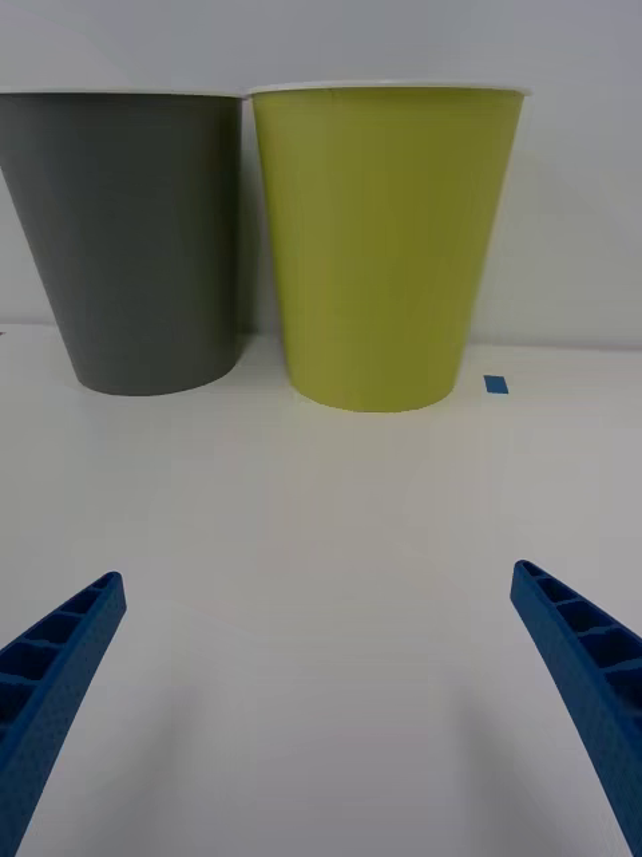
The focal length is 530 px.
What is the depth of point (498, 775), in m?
0.192
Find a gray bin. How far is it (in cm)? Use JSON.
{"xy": [141, 243], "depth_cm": 38.9}
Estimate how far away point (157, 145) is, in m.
0.355
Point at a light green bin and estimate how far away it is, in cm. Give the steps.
Position in the image: (381, 243)
Opposite edges: (387, 87), (387, 411)
Apparent size = 411 - 87 = 324 px
Actual size: about 22.6 cm
Depth = focal length * actual size / apparent size = 530 * 22.6 / 324 = 37.0 cm
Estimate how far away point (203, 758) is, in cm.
19.8
